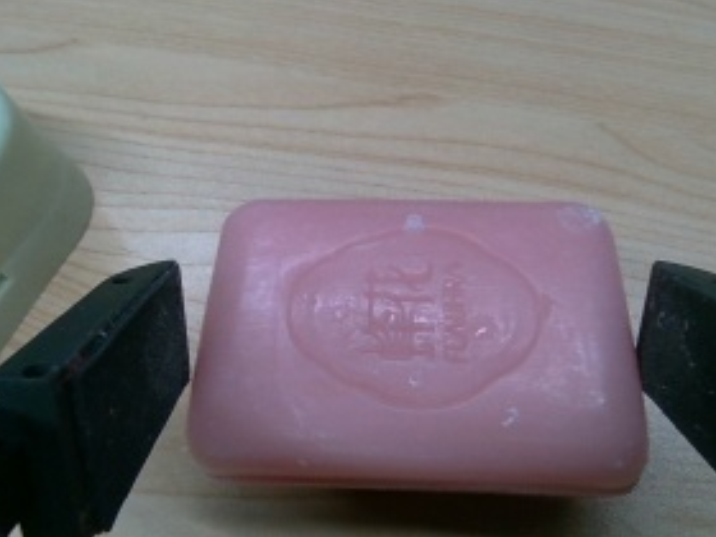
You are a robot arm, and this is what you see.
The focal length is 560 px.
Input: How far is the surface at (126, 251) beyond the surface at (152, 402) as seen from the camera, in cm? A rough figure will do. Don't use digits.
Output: Six centimetres.
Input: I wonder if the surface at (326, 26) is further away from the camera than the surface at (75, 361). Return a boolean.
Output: True
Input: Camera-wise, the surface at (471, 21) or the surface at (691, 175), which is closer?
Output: The surface at (691, 175).
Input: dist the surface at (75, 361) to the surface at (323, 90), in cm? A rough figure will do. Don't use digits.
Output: Eleven centimetres.
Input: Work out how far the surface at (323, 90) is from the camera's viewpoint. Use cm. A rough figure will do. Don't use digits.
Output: Sixteen centimetres.
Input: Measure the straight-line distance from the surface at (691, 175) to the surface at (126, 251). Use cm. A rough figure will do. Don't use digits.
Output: Fourteen centimetres.
